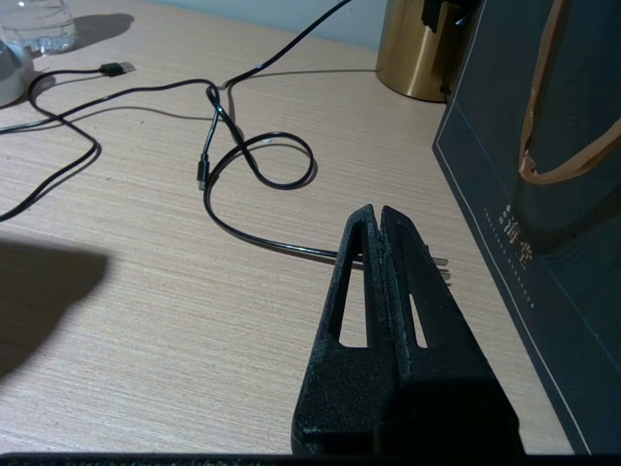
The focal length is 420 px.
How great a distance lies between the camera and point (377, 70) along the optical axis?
48.8 centimetres

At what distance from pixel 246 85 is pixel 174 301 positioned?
0.901ft

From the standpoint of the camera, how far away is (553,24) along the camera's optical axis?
0.659 feet

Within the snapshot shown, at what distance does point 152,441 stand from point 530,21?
310 millimetres

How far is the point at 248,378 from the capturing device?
9.06 inches

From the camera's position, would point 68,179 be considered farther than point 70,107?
No

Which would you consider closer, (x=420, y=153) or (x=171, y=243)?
(x=171, y=243)

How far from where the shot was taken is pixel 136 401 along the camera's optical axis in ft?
0.717

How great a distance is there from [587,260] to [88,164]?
35.3 centimetres

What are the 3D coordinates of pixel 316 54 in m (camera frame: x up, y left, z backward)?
(0.220, -0.009, -0.517)

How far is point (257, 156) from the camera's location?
367 millimetres

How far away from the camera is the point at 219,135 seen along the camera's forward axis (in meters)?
0.383

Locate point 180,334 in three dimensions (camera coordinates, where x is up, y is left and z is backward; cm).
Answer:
(-5.9, 7.4, -24.7)

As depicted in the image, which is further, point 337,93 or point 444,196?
point 337,93

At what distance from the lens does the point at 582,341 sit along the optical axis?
20.9cm

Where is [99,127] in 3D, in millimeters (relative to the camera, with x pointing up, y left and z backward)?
(92, 182, -377)

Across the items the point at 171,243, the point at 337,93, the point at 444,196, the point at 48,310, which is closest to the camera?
the point at 48,310

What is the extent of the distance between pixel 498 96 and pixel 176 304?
0.253 meters

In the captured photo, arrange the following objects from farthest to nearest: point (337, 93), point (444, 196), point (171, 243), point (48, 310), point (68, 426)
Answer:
point (337, 93) > point (444, 196) > point (171, 243) > point (48, 310) > point (68, 426)

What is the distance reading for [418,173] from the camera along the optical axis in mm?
369

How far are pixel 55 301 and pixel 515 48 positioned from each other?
1.055 feet

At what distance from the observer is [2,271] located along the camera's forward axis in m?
0.269

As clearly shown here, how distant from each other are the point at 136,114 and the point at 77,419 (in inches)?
10.81
